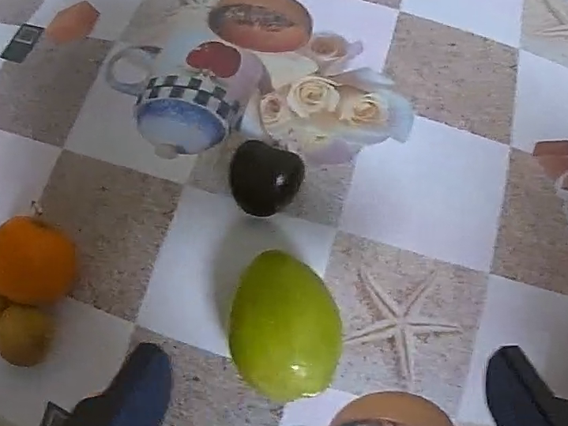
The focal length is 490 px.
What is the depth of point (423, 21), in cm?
23.1
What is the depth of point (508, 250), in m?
0.20
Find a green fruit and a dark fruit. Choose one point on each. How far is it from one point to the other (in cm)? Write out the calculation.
Green fruit: pixel (285, 326), depth: about 15.1 cm
Dark fruit: pixel (265, 177), depth: about 17.9 cm
Offset across the image: about 5.0 cm
Depth offset = 17.9 - 15.1 = 2.8 cm
Total distance = sqrt(offset across the image^2 + depth offset^2) = sqrt(5.0^2 + 2.8^2) = 5.7 cm
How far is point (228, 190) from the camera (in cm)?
19.9
